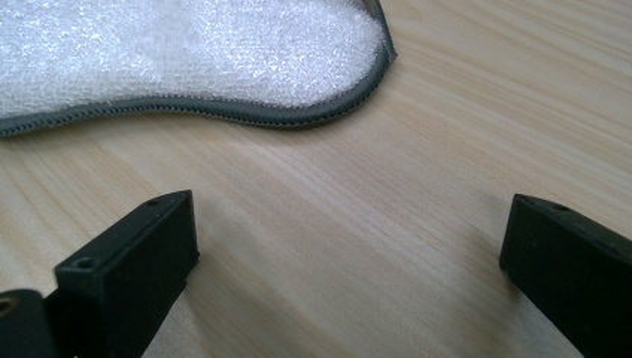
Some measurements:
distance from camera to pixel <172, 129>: 122 mm
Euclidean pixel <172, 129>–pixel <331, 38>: 71 mm
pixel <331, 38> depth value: 129 mm
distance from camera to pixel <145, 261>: 63 mm
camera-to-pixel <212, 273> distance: 100 mm
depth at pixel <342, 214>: 108 mm
